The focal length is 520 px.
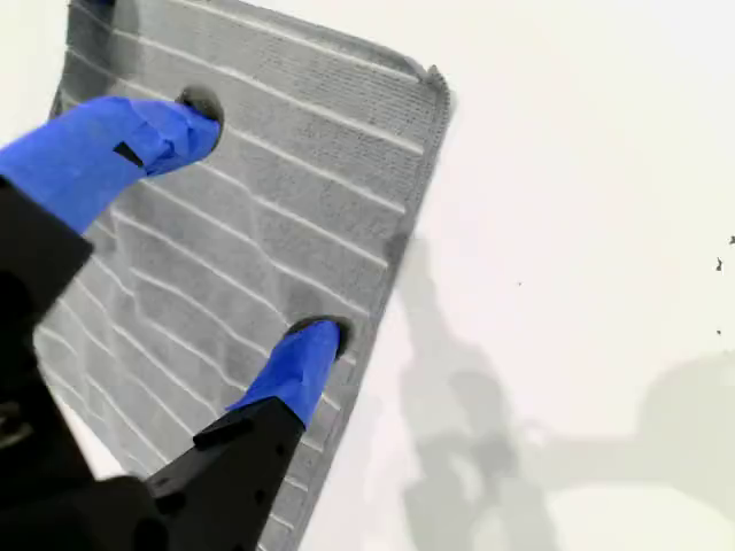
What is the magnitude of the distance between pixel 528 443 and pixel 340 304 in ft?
0.33

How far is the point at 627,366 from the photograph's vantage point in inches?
7.02

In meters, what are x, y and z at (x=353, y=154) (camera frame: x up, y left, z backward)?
(0.053, 0.008, -0.230)

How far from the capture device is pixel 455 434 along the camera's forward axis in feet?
0.71

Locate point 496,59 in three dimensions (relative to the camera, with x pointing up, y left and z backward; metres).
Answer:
(0.083, -0.048, -0.200)

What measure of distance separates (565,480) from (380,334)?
93 millimetres

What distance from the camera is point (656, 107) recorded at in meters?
0.17

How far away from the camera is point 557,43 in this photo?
0.612 ft

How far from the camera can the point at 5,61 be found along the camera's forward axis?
432 millimetres

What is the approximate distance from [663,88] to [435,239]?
0.10 metres

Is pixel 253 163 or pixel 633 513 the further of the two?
pixel 253 163

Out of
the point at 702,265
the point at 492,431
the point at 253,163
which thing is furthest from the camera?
the point at 253,163

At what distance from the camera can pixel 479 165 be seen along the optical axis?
0.20 meters

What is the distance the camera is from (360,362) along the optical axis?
0.792 ft

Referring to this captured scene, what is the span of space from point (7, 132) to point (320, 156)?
35.2cm

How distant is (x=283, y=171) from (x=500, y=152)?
0.349 ft

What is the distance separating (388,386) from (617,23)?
0.17 m

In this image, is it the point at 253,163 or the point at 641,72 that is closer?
the point at 641,72

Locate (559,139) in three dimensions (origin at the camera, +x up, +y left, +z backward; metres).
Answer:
(0.049, -0.068, -0.187)

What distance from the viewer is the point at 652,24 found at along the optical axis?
16.9cm

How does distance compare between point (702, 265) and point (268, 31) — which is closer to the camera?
point (702, 265)

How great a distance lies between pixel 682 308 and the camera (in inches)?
6.61

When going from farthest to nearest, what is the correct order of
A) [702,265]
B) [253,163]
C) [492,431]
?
[253,163]
[492,431]
[702,265]
